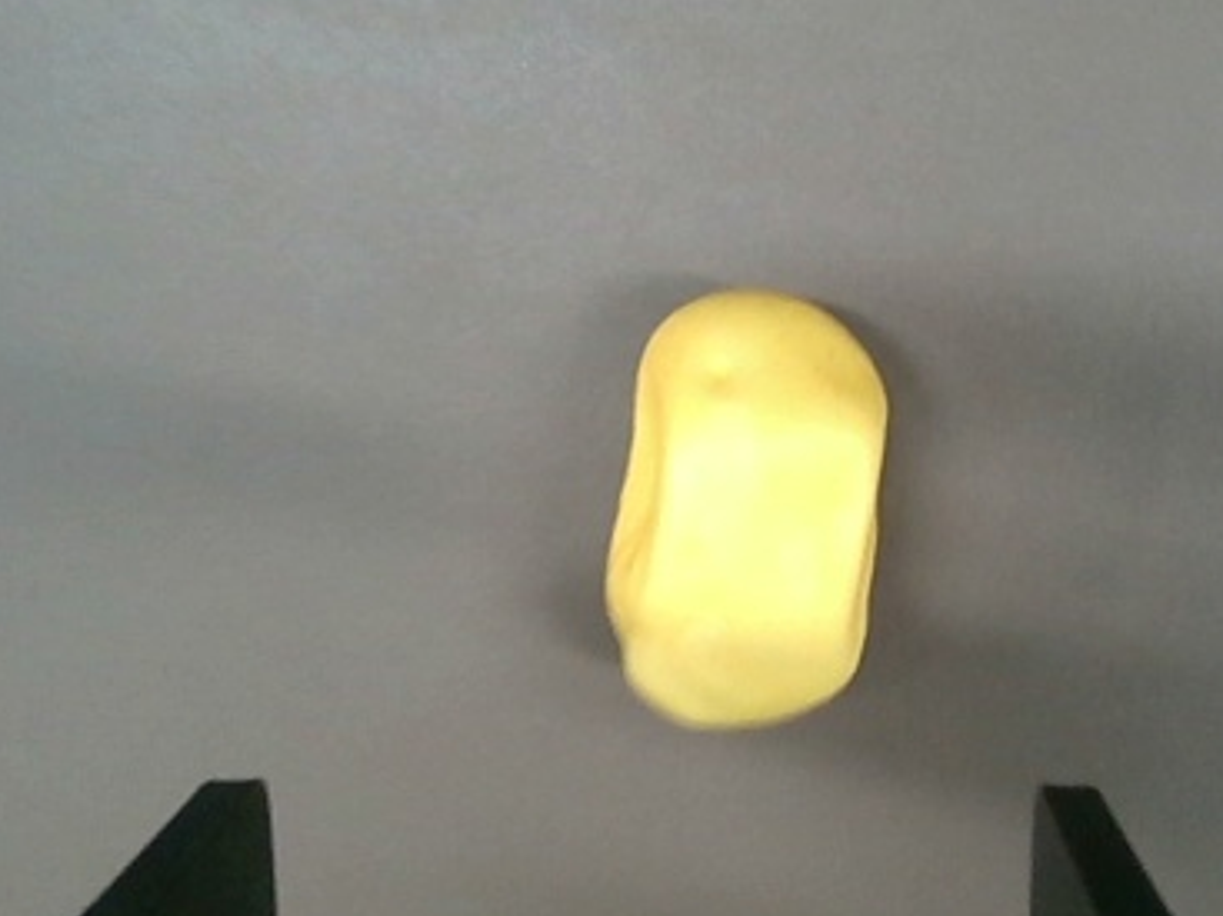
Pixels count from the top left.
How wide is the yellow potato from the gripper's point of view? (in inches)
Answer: 1.8
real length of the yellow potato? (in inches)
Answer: 3.1
